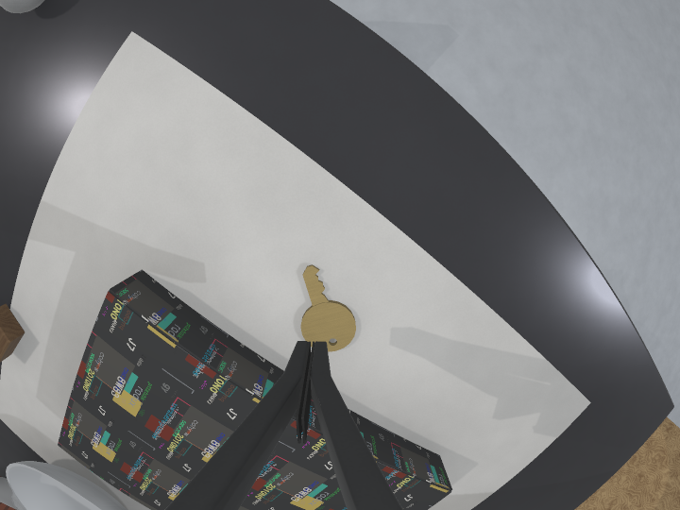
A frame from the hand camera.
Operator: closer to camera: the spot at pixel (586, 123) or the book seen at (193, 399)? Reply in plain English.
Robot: The book seen at (193, 399) is in front.
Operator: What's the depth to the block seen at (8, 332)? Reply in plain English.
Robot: 149 mm from the camera.
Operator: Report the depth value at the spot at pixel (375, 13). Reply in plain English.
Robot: Estimated at 691 mm.
